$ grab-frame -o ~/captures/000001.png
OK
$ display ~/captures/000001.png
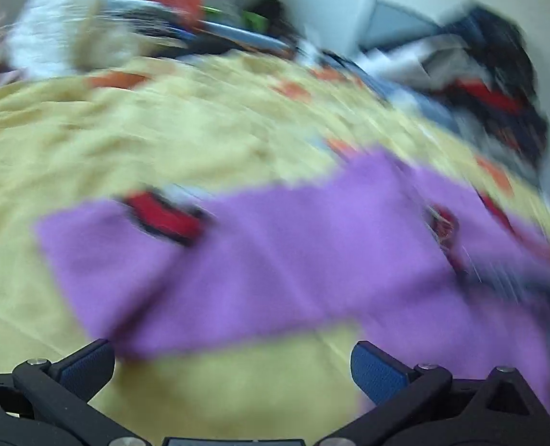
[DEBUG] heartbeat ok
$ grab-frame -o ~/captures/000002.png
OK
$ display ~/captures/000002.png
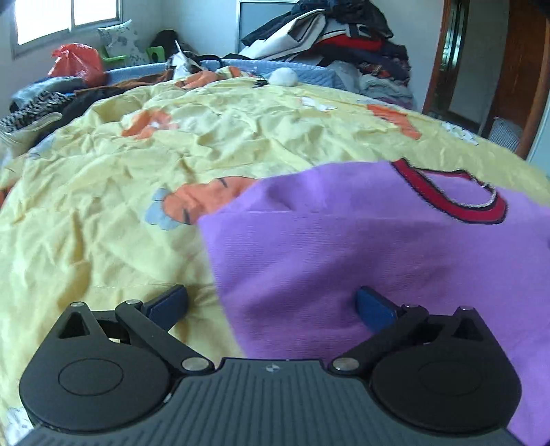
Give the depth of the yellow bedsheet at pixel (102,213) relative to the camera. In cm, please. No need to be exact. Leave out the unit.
18
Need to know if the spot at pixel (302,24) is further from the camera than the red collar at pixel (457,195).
yes
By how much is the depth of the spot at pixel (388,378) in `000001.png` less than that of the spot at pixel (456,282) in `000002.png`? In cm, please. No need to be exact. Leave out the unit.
4
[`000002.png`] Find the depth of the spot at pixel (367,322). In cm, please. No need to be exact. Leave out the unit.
12
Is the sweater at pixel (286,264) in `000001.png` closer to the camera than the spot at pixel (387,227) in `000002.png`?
no
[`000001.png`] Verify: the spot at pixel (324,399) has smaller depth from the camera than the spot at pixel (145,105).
yes
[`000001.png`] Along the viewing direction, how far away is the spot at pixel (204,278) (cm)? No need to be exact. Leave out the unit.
19
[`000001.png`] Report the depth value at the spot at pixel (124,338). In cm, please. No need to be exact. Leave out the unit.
15
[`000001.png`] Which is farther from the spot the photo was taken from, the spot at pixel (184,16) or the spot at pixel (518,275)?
spot at pixel (184,16)
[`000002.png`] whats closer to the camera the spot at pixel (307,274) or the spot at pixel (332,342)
spot at pixel (332,342)
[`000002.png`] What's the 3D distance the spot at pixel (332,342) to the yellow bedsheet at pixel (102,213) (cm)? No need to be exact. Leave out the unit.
19
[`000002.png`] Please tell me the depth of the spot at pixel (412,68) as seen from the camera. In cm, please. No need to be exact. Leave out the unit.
159
